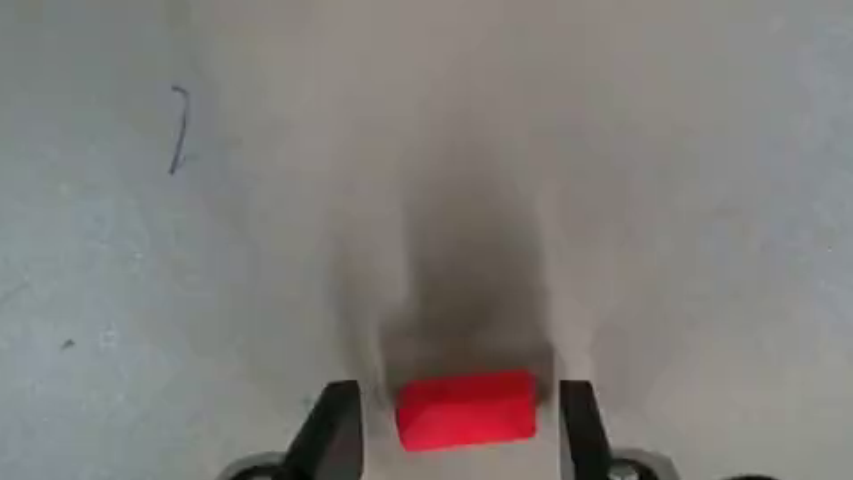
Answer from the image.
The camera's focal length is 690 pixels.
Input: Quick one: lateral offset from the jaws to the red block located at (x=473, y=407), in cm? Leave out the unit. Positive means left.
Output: -0.2
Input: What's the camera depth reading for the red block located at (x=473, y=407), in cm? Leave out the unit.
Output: 15.8
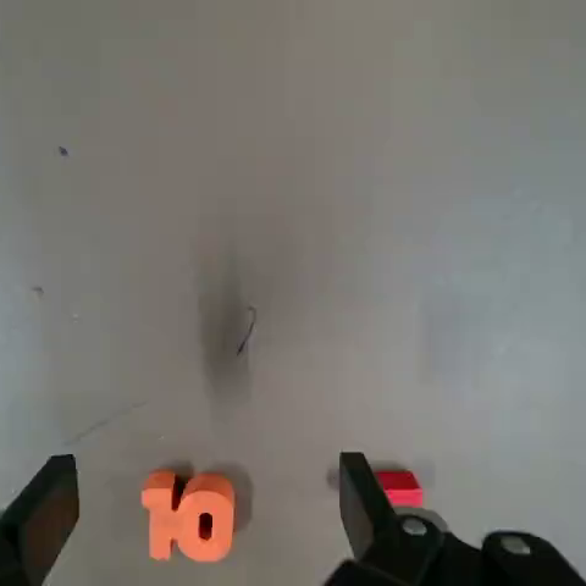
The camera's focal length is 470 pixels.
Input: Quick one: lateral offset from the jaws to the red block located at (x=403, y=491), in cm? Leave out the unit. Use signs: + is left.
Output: -7.8
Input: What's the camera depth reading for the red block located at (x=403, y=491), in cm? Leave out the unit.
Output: 19.9
